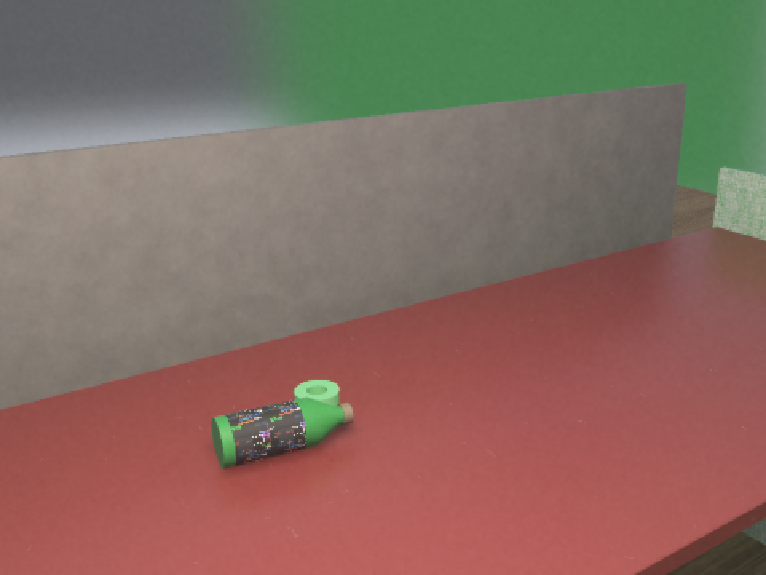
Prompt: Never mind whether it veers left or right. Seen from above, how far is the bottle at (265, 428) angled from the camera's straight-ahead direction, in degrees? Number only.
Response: 67

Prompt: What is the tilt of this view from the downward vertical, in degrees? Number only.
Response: 70

